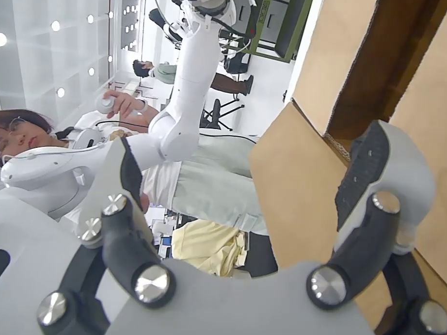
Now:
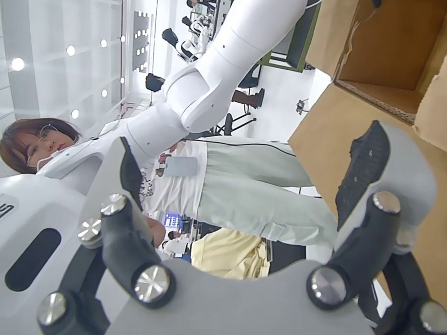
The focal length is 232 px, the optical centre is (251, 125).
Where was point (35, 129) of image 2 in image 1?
[4, 122]
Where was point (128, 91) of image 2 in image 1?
[116, 70]
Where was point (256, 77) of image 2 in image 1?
[245, 63]
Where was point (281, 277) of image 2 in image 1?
on the gripper
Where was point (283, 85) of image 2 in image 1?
[270, 74]
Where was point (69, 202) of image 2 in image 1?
[20, 220]
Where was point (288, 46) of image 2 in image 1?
[277, 34]
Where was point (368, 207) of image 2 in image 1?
on the gripper
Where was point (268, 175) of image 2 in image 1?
[244, 172]
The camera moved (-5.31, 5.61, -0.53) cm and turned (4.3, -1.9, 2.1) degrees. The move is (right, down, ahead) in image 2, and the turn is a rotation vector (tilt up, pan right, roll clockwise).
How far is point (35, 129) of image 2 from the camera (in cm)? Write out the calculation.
In image 1: (4, 122)
Lens distortion: too large to triangulate
Depth ~ 63.1 cm
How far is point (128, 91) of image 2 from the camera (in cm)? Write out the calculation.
In image 1: (116, 70)
Lens distortion: small
Corrected for the turn = (116, 70) rotated by (-4.3, 1.9, -2.1) degrees = (126, 94)
Parallax in y = 94 - 91 = 3 px, too small to triangulate
Depth ~ 621.1 cm
